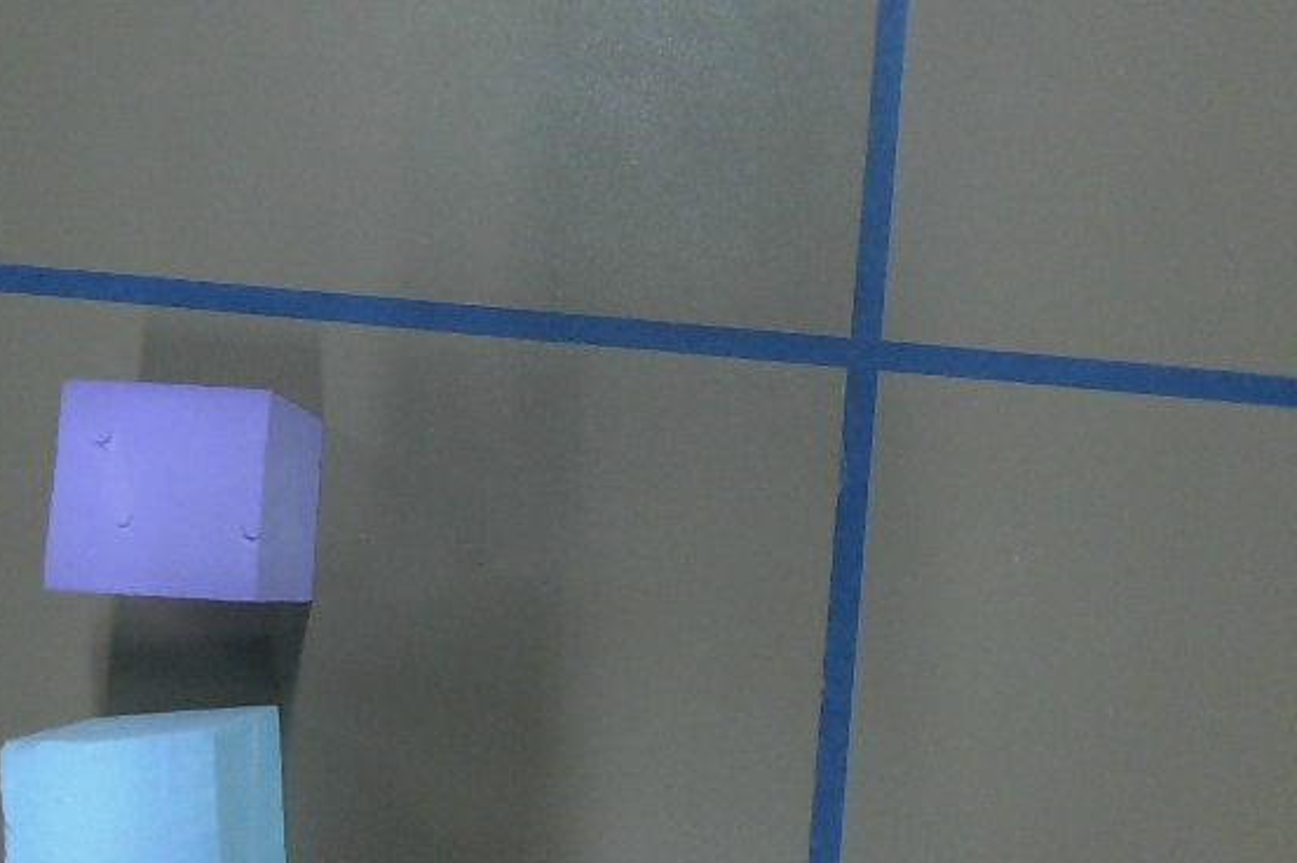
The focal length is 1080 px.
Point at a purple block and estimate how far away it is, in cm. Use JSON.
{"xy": [177, 488], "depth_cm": 30.8}
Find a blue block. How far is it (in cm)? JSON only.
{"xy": [137, 833], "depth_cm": 28.6}
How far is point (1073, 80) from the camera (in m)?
0.369
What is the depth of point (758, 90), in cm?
37.4
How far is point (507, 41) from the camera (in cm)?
37.9
